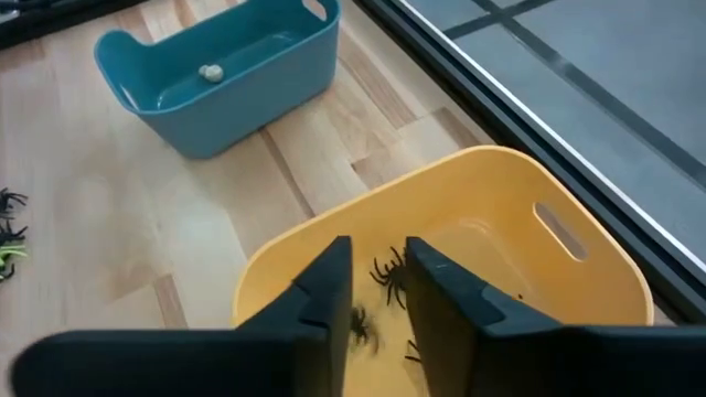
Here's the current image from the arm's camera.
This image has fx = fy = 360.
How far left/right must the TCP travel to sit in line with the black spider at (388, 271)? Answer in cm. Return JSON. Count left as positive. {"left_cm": -1.1}
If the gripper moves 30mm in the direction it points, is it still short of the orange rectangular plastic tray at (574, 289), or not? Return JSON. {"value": true}
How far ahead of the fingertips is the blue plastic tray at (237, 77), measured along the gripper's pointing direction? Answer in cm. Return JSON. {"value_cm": 12.7}
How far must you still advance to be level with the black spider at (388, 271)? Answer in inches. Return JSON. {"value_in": 3.1}
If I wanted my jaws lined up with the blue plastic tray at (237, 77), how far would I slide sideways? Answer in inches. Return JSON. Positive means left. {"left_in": 3.1}
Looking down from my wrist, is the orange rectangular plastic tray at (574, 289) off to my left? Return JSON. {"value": false}
